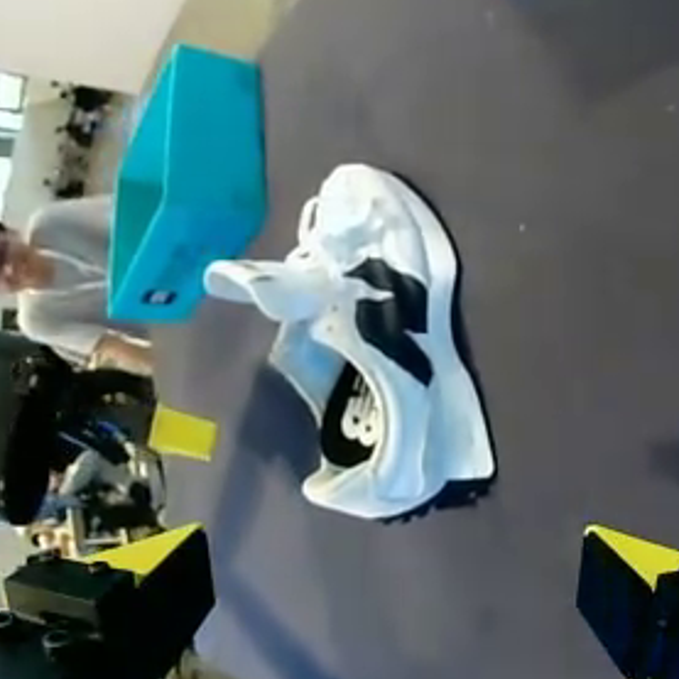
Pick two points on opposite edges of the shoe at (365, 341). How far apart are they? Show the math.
True size ≈ 21.9 cm
Edge pixels: (304, 214), (438, 493)
Size in the image = √((438 − 304)² + (493 − 214)²) = 310 px
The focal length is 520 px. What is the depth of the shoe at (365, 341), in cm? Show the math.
Distance from the camera = focal length × true size ÷ size in the image = 520 × 21.9 ÷ 310 = 36.7 cm
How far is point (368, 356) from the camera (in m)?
0.322
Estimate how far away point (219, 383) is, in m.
0.732
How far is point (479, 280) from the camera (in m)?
0.368
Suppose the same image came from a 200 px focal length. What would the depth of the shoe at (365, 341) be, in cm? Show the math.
Distance from the camera = focal length × true size ÷ size in the image = 200 × 21.9 ÷ 310 = 14.1 cm
